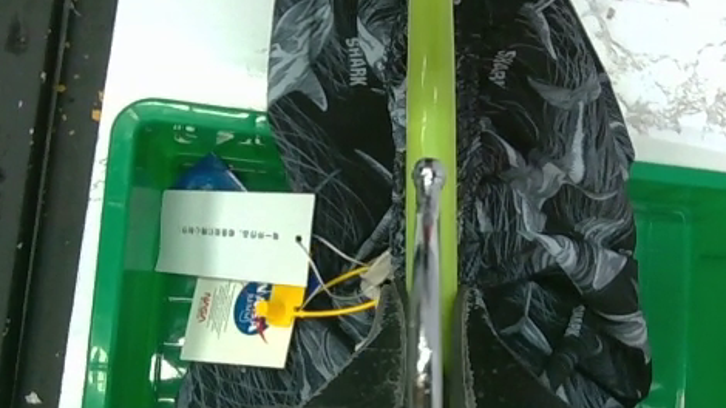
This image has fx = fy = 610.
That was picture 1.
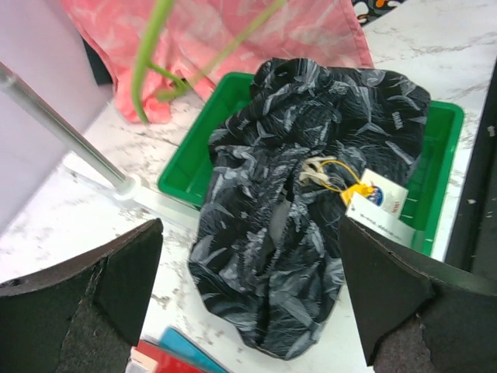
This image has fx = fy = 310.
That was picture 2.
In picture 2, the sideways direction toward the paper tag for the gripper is right.
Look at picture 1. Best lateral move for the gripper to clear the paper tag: right.
